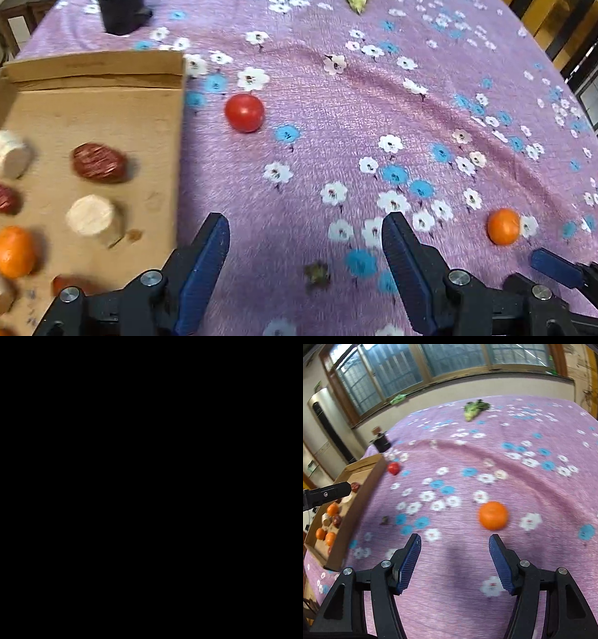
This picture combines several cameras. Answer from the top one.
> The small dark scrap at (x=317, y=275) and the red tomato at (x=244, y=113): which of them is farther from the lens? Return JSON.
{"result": "red tomato"}
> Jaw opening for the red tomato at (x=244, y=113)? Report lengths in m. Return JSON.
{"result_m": 0.03}
